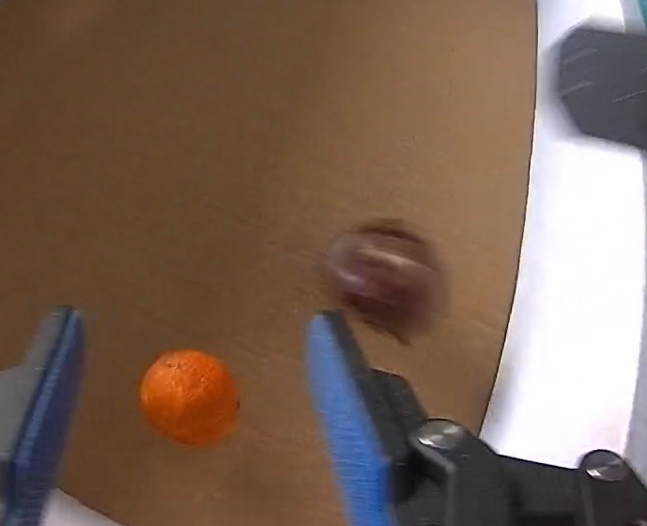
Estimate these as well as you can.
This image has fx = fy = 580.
point (61, 504) observed depth (cm) ... 16
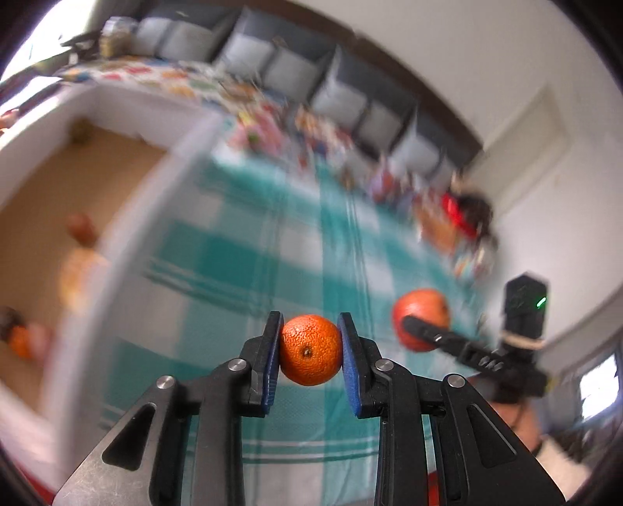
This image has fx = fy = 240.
point (312, 425) observed depth (cm) ... 22
